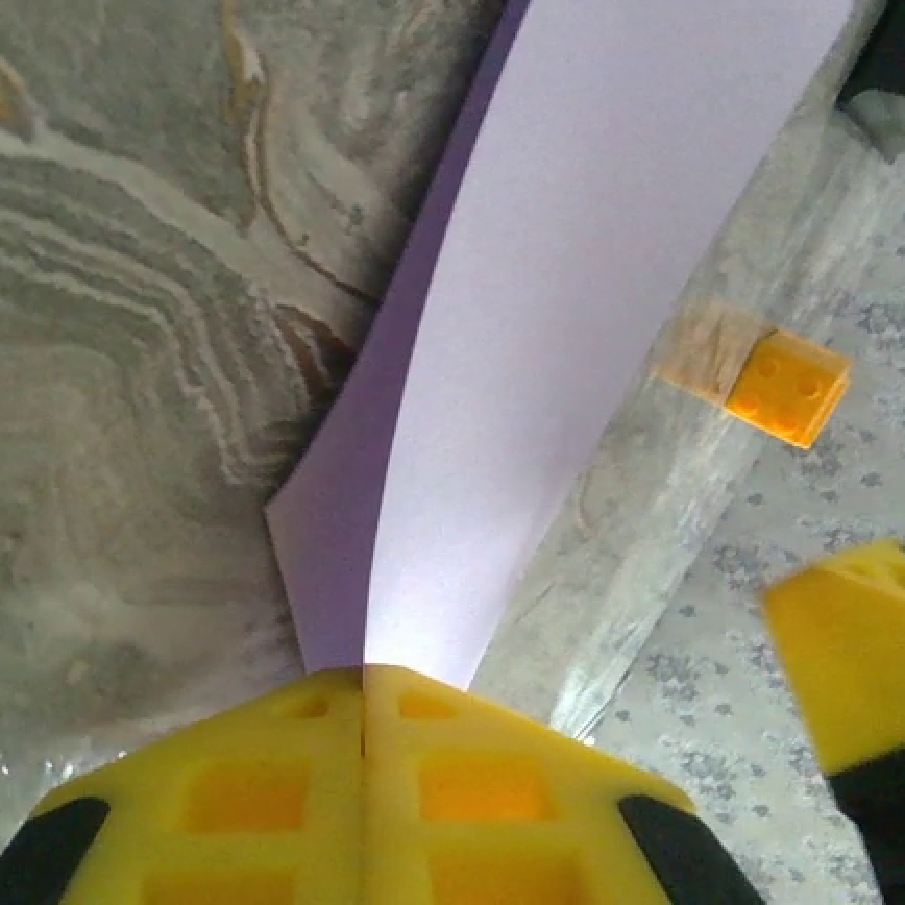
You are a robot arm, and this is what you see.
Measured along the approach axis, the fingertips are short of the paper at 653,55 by 46 millimeters.
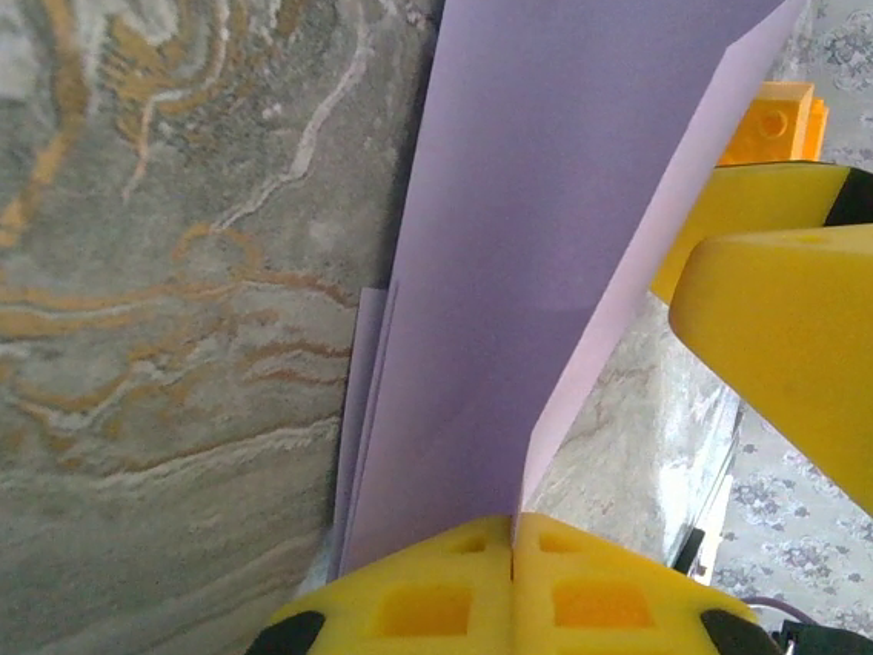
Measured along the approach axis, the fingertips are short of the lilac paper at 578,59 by 18 millimeters.
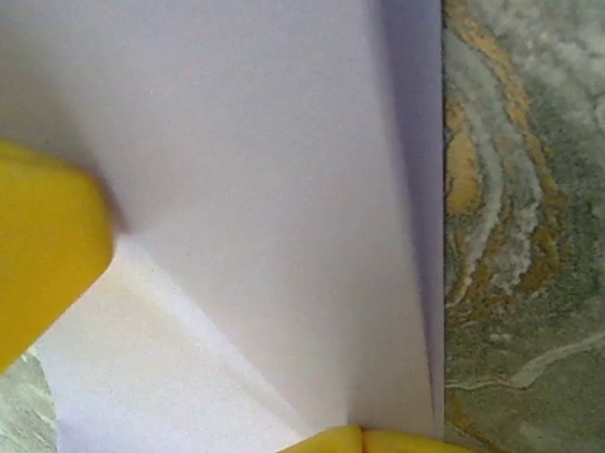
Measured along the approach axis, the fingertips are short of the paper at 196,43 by 6 millimeters.
